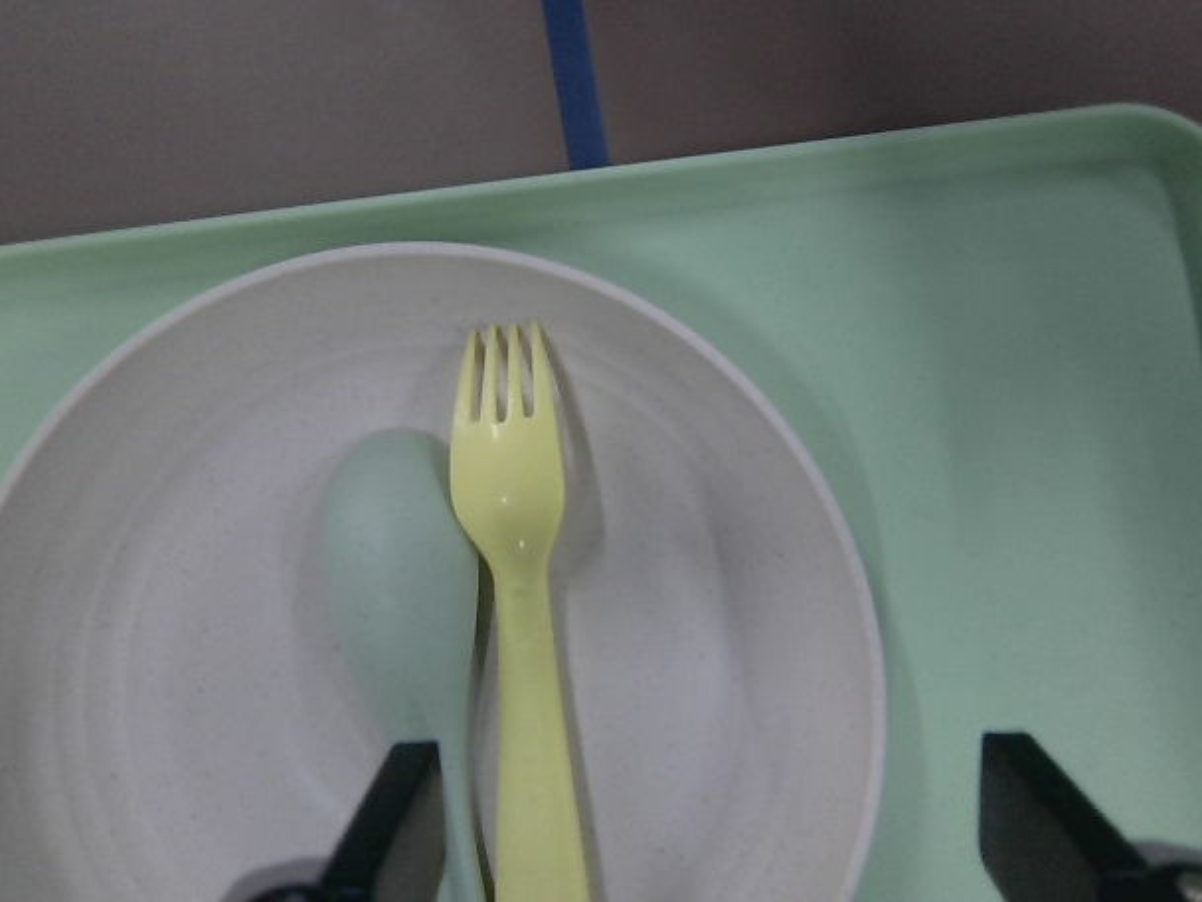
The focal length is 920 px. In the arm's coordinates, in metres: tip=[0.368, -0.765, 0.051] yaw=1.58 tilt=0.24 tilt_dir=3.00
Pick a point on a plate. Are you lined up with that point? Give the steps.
Plate: pixel (190, 738)
Where the gripper would land: (684, 712)
Gap right in the picture ≈ -0.112 m
Gap up in the picture ≈ -0.003 m
Picture right, in the arm's axes = (cos(yaw), sin(yaw)) = (cos(1.58), sin(1.58)) = (-0.009, 1.000)
Picture up, in the arm's axes = (-sin(yaw), cos(yaw)) = (-1.000, -0.009)
Move = gap right × picture right + gap up × picture up = -0.112 × (-0.009, 1.000) + (-0.003) × (-1.000, -0.009) = (0.004, -0.112) m
New position = tip + move = (0.368, -0.765) + (0.004, -0.112) = (0.372, -0.877) m
Length of the move = √(0.004² + (-0.112)²) = 0.112 m
Lined up (within 0.02 m)? 0.112 ≥ 0.02, so no
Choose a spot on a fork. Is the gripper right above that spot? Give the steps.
Fork: pixel (507, 481)
Where the gripper would land: (684, 712)
Gap right in the picture ≈ -0.039 m
Gap up in the picture ≈ 0.052 m
Picture right, in the arm's axes = (cos(yaw), sin(yaw)) = (cos(1.58), sin(1.58)) = (-0.009, 1.000)
Picture up, in the arm's axes = (-sin(yaw), cos(yaw)) = (-1.000, -0.009)
Move = gap right × picture right + gap up × picture up = -0.039 × (-0.009, 1.000) + 0.052 × (-1.000, -0.009) = (-0.052, -0.039) m
New position = tip + move = (0.368, -0.765) + (-0.052, -0.039) = (0.316, -0.804) m
Length of the move = √((-0.052)² + (-0.039)²) = 0.065 m
Lined up (within 0.02 m)? 0.065 ≥ 0.02, so no
